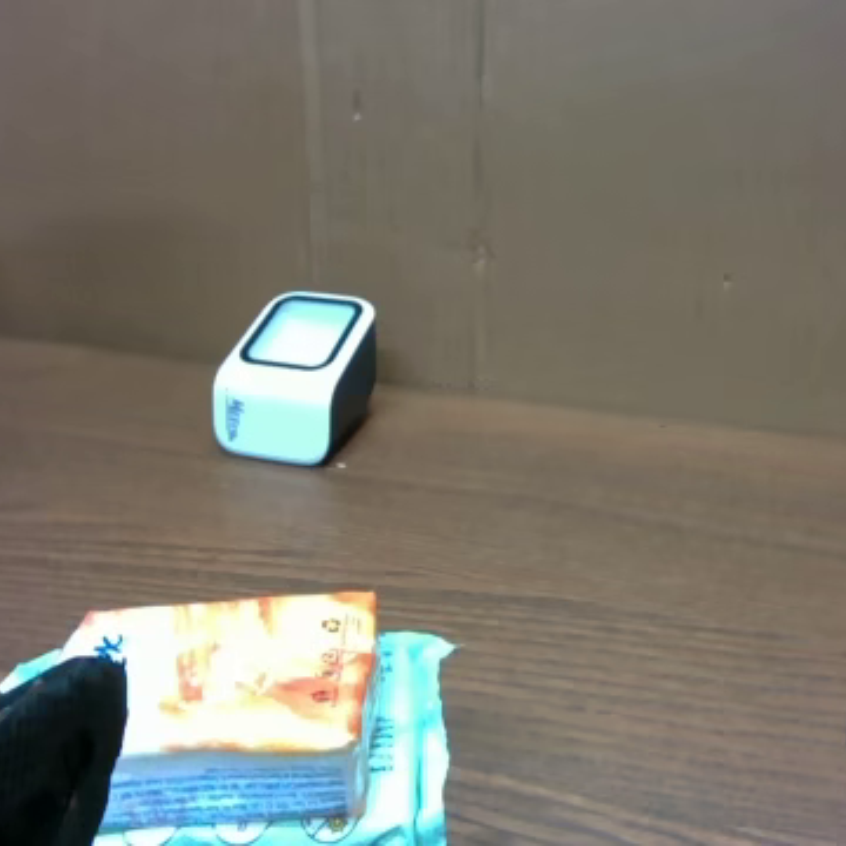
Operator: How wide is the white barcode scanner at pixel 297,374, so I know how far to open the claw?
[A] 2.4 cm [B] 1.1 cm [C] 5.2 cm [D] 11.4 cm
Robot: [D]
